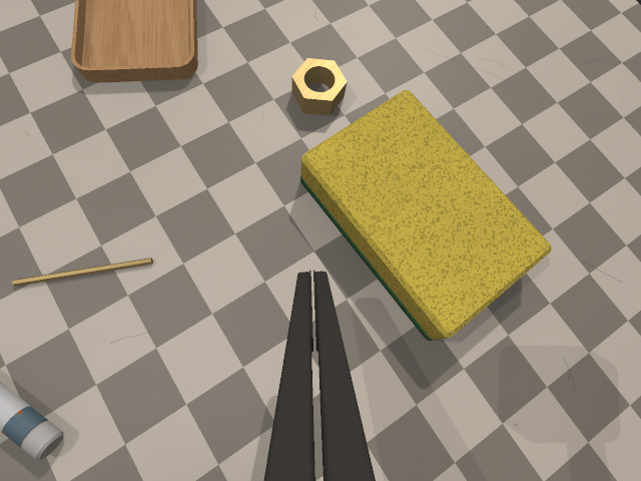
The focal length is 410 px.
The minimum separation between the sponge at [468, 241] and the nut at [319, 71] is 0.8 inches.
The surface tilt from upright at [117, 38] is 90°.
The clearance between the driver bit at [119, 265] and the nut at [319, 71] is 4.4 inches.
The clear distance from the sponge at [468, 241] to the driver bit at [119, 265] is 3.2 inches.
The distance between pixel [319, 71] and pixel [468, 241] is 4.8 inches.
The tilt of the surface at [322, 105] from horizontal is 90°.
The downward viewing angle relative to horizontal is 73°.
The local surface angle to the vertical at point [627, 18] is 90°.
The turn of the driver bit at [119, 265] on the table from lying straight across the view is 11°.
